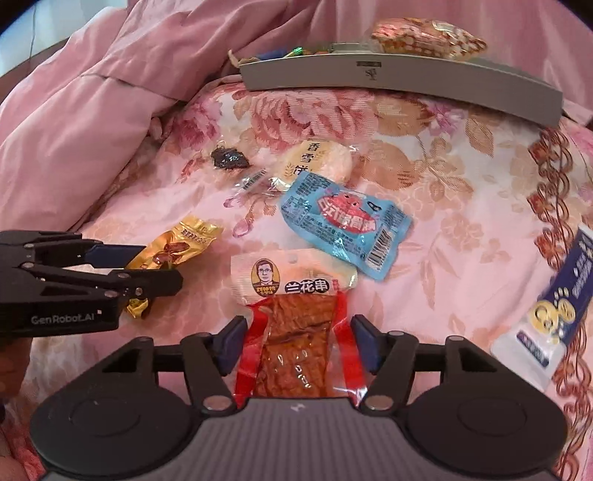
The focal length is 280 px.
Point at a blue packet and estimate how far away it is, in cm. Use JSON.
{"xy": [357, 228], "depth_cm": 18.1}
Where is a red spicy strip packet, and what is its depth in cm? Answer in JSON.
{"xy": [344, 376], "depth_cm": 11.5}
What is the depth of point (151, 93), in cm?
28.9
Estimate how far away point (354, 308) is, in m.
0.158
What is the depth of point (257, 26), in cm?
33.8
